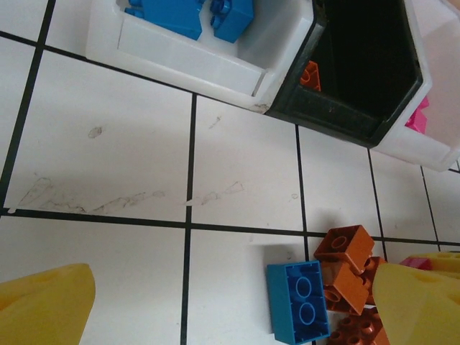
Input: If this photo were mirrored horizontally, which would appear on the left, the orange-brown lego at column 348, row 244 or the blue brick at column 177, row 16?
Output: the orange-brown lego
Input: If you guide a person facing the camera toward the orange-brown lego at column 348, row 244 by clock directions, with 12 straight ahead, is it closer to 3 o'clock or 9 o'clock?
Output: 9 o'clock
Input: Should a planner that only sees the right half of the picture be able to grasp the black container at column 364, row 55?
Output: yes
